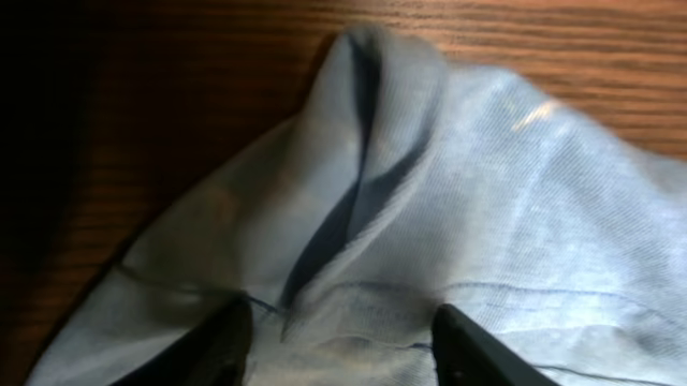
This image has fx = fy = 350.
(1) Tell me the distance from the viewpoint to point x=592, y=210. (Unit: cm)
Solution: 9cm
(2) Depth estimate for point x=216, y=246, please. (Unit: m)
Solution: 0.09m
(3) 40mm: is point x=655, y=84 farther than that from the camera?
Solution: yes
